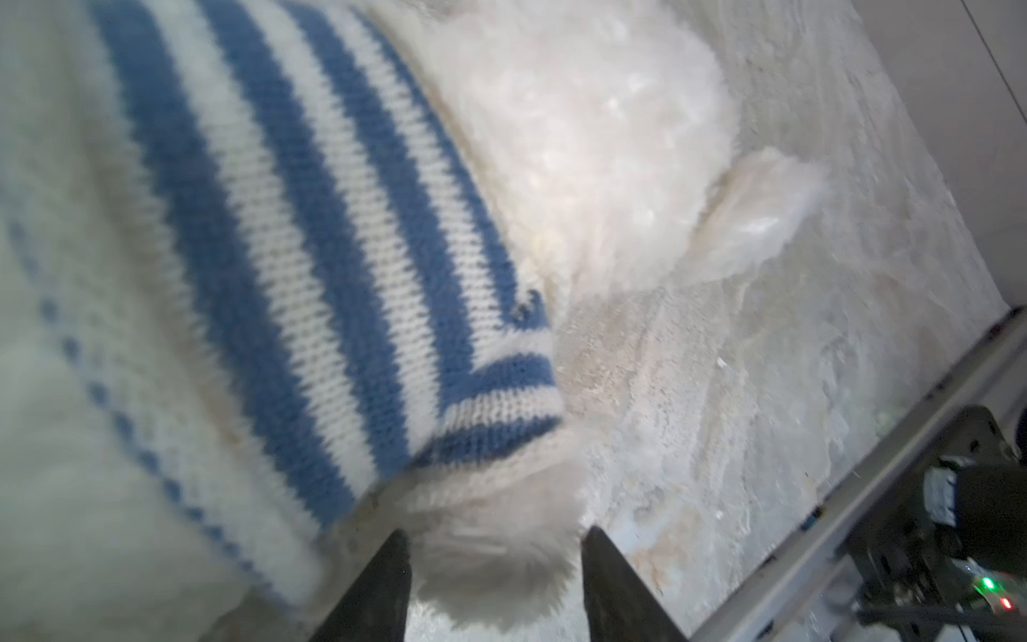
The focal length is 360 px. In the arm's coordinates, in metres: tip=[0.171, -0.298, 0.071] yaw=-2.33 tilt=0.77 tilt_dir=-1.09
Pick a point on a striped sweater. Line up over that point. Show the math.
Striped sweater: at (237, 163)
Going straight down, the gripper lands at: (444, 507)
Offset right in the image ≈ -0.054 m
Offset up in the image ≈ 0.063 m
Image right, in the arm's axes = (cos(yaw), sin(yaw)) = (cos(-2.33), sin(-2.33)) = (-0.688, -0.725)
Image up, in the arm's axes = (-sin(yaw), cos(yaw)) = (0.725, -0.688)
Move = offset right × image right + offset up × image up = -0.054 × (-0.688, -0.725) + 0.063 × (0.725, -0.688) = (0.083, -0.004) m
Goal = tip + move = (0.171, -0.298) + (0.083, -0.004) = (0.254, -0.302) m
Distance to move = √(0.083² + (-0.004)²) = 0.083 m
Lined up already (within 0.02 m)? 0.083 ≥ 0.02, so no
